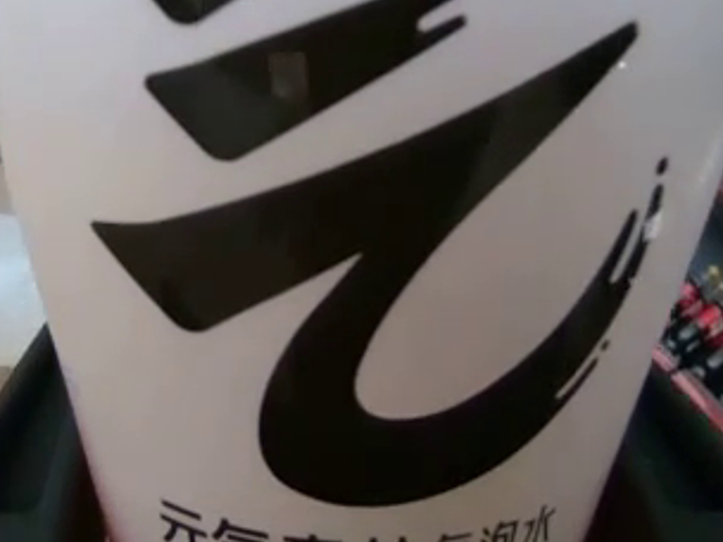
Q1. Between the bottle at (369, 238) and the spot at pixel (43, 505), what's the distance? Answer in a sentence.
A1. Measured in 3D, the distance from the bottle at (369, 238) to the spot at pixel (43, 505) is 46 mm.

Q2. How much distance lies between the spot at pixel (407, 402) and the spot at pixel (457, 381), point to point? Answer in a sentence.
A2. The estimated distance from the spot at pixel (457, 381) to the spot at pixel (407, 402) is 5 mm.

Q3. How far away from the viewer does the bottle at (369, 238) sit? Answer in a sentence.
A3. The estimated depth of the bottle at (369, 238) from the camera is 59 mm.

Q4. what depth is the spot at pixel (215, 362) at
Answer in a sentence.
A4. The camera is separated from the spot at pixel (215, 362) by 64 mm.

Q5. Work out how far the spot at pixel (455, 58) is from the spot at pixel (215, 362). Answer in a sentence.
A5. The straight-line distance between the spot at pixel (455, 58) and the spot at pixel (215, 362) is 30 mm.

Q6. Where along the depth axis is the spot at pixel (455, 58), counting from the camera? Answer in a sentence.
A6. The spot at pixel (455, 58) sits 54 mm from the camera.

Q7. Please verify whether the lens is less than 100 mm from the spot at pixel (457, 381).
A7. yes

